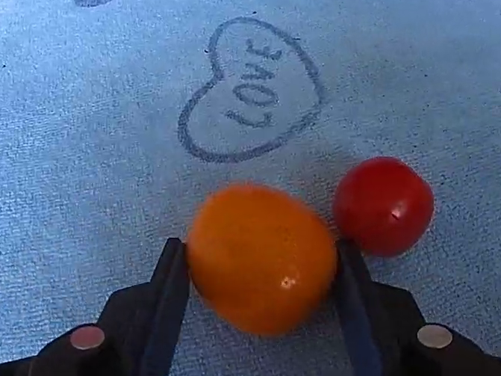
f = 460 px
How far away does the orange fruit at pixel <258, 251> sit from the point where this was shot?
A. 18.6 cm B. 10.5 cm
B.
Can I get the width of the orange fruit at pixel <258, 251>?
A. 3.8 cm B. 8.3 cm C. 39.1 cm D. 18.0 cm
A.
